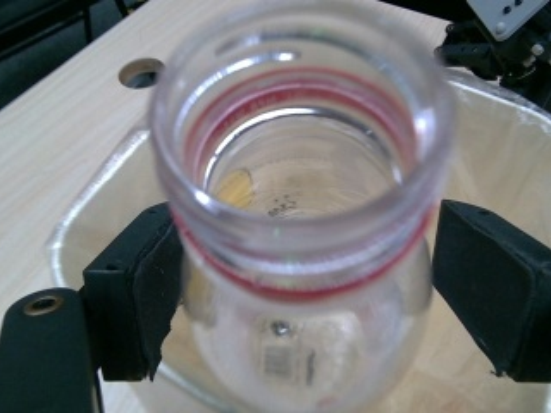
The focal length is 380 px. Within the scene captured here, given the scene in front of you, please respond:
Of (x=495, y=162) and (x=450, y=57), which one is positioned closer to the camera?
(x=495, y=162)

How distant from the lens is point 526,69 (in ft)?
0.87

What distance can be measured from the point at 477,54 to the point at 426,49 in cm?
4.5

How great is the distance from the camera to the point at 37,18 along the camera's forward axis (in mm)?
866

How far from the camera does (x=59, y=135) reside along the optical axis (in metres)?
0.35

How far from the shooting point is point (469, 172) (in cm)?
18.5

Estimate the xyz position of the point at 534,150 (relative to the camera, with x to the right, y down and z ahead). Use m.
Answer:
(0.110, -0.024, 0.155)

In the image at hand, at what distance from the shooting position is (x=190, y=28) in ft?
1.43

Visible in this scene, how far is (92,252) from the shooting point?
13.7 cm

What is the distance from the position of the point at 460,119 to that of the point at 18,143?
36.5 centimetres

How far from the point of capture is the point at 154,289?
3.00 inches

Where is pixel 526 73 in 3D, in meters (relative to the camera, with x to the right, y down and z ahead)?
(0.181, -0.097, 0.265)

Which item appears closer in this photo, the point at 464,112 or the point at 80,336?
the point at 80,336

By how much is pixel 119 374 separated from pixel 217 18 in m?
0.45

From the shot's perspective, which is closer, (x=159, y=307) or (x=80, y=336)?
(x=80, y=336)

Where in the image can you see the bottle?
(302, 147)

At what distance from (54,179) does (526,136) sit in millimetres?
339

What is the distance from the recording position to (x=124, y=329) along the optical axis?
70 mm
